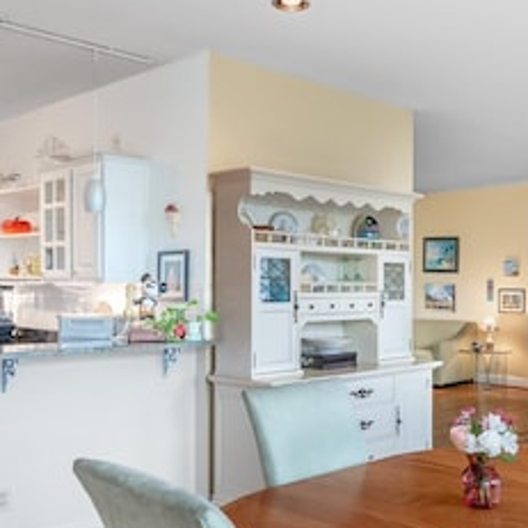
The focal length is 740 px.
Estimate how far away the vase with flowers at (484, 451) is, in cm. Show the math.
Edges: (469, 407), (492, 507)
True size ≈ 27.8 cm
Apparent size = √((492 - 469)² + (507 - 407)²) = 103 px
Depth = focal length × true size / apparent size = 740 × 27.8 / 103 = 199.7 cm
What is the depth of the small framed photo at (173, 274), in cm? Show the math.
Edges: (173, 249), (173, 301)
True size ≈ 29.6 cm
Apparent size = 301 - 249 = 52 px
Depth = focal length × true size / apparent size = 740 × 29.6 / 52 = 421.2 cm
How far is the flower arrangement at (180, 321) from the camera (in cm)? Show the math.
Edges: (152, 320), (217, 320)
True size ≈ 35.7 cm
Apparent size = 217 - 152 = 65 px
Depth = focal length × true size / apparent size = 740 × 35.7 / 65 = 406.4 cm
